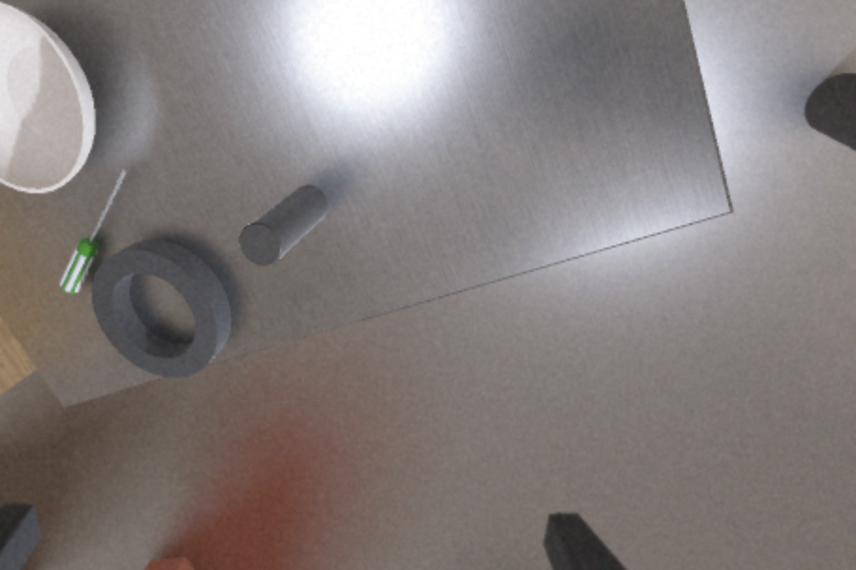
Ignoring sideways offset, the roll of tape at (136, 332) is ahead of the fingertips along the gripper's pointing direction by 37 cm.
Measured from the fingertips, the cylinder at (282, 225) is 26 cm away.
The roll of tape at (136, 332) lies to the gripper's left.
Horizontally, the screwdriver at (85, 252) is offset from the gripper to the left.
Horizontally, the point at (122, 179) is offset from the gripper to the left.
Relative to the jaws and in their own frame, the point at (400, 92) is 4 cm to the right, 5 cm up and 31 cm forward.
